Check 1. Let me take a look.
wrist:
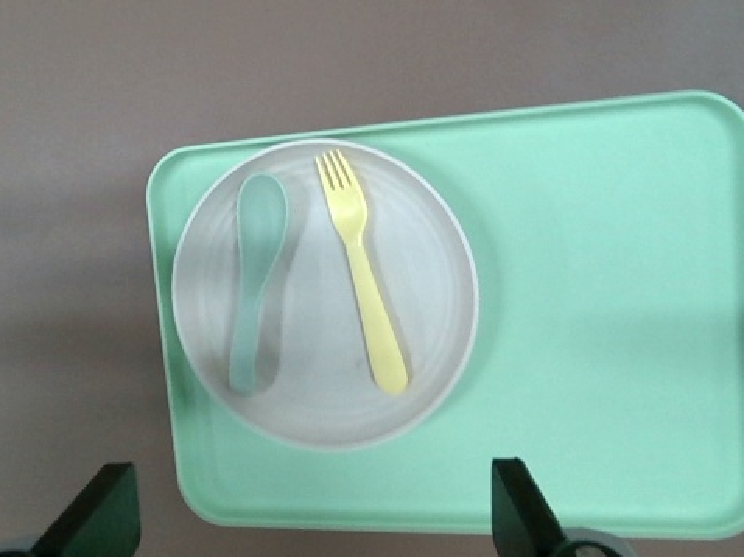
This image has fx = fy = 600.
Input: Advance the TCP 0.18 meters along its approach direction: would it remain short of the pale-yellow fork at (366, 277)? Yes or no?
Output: Yes.
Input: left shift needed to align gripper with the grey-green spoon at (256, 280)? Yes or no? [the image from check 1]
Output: Yes.
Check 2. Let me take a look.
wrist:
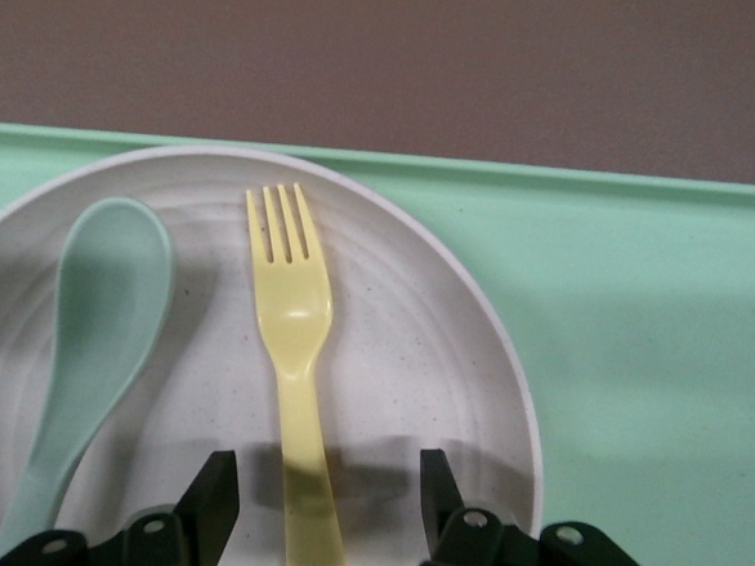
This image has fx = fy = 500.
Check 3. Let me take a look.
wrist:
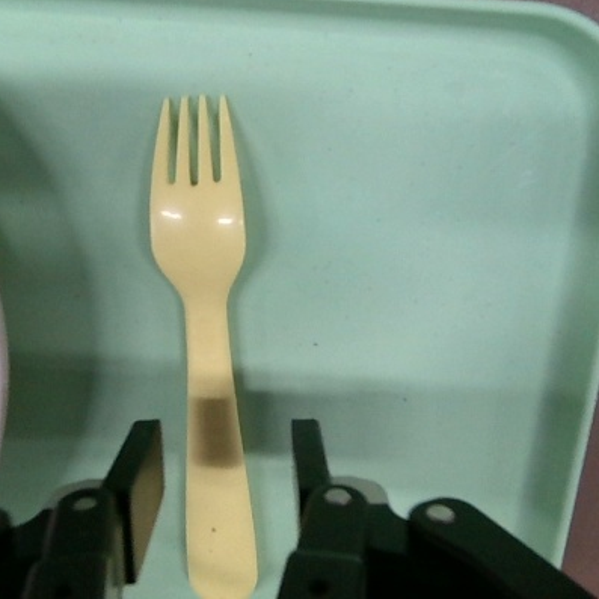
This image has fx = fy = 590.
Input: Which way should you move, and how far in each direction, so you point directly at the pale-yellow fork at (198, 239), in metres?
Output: left by 0.01, then up by 0.06
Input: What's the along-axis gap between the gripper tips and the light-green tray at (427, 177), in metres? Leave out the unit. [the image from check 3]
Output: 0.01
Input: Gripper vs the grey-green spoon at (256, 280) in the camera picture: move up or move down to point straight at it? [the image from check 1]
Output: up
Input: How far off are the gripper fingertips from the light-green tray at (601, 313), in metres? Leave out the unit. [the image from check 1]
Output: 0.27
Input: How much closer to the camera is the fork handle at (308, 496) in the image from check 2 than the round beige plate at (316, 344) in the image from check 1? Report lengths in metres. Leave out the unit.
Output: 0.25
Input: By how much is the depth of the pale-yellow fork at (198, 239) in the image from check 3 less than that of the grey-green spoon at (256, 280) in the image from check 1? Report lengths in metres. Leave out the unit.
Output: 0.23
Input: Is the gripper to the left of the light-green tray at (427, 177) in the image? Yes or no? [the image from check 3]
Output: Yes.
